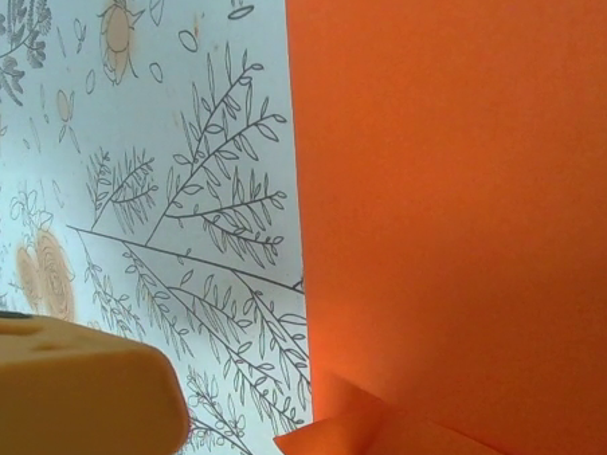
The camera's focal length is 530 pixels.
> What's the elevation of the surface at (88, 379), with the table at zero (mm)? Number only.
39
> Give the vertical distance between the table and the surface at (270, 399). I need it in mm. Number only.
0
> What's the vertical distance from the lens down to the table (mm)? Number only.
58
